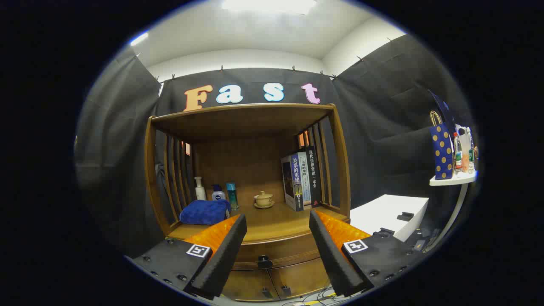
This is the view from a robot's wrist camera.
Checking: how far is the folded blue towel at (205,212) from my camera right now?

431 mm.

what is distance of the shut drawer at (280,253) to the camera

323 mm.

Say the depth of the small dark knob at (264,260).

308 mm.

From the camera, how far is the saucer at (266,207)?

606 mm.

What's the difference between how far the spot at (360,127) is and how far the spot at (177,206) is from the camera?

817 mm.

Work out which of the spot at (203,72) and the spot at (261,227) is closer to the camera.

The spot at (261,227).

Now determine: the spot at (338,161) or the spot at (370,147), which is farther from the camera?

The spot at (370,147).

